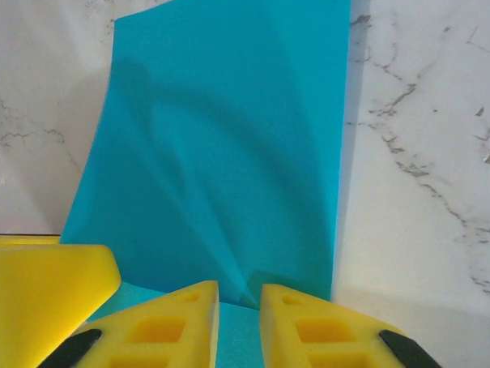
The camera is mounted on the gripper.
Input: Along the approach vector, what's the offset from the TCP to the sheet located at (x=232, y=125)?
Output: 2.8 centimetres in the pointing direction.
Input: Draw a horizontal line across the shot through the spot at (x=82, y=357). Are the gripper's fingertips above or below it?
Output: In the shot, the gripper's fingertips are above the spot at (x=82, y=357).
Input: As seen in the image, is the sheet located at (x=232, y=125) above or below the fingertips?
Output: In the image, the sheet located at (x=232, y=125) is above the fingertips.
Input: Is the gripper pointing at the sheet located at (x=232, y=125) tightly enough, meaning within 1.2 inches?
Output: No.
